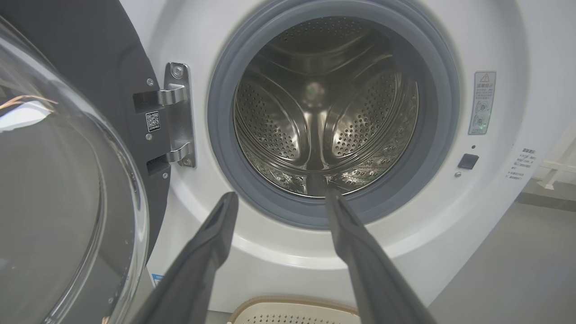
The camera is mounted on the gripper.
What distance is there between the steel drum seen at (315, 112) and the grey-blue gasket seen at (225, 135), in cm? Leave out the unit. 35.8
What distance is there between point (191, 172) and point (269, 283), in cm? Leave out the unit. 25.7
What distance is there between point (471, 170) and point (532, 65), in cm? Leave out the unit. 14.3
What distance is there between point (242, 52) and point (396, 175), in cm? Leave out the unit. 27.4
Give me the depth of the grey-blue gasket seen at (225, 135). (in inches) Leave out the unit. 11.4
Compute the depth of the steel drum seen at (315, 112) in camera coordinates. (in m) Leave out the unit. 0.599
